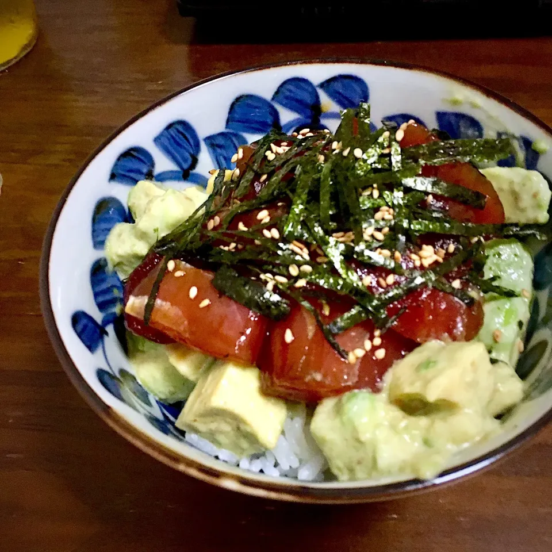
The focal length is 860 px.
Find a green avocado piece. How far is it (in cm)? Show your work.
Position in the image: (157, 370)
Opposite edges: (127, 332), (183, 399)
Size in pixels = sqrt((183 - 127)**2 + (399 - 332)**2) = 87 px
Physical size ~ 2.3 cm
Distance from the camera = focal length * physical size / size in pixels = 860 * 2.3 / 87 = 22.7 cm
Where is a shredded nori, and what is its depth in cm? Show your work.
Position in the image: (342, 212)
Opposite edges: (153, 249), (538, 226)
Size in pixels = sqrt((538 - 153)**2 + (249 - 226)**2) = 386 px
Physical size ~ 9.9 cm
Distance from the camera = focal length * physical size / size in pixels = 860 * 9.9 / 386 = 22.1 cm
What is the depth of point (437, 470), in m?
0.181
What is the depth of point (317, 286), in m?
0.211
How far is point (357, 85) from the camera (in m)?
0.268
